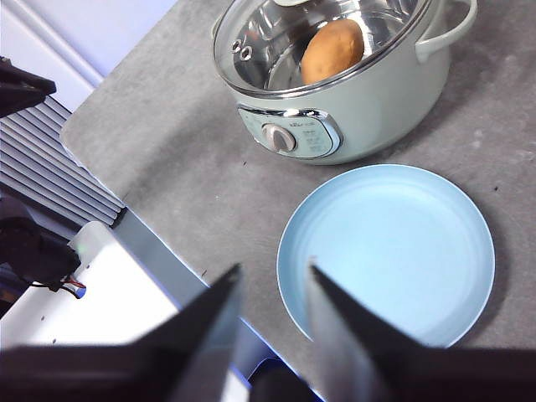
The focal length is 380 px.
Could you work out the 3D offset from the gripper's fingertips to the orange-brown potato? Three numbers please, in centimeters, along the camera axes: x right, y down, z forward.
Answer: (6.2, -18.4, 26.8)
